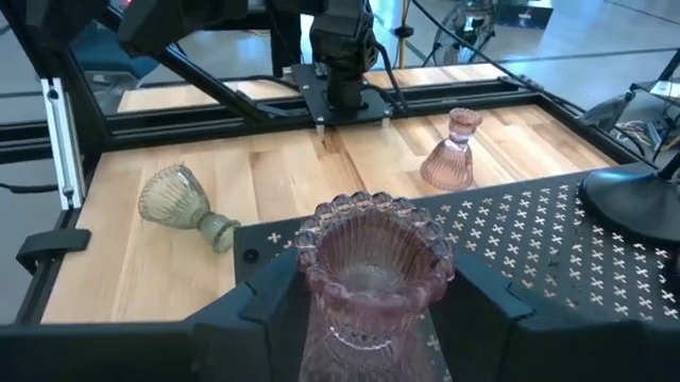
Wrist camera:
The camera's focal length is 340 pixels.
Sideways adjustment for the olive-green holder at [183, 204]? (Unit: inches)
My estimate is 6.7 inches to the left.

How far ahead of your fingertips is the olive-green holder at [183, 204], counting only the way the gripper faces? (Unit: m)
Roughly 0.232 metres.

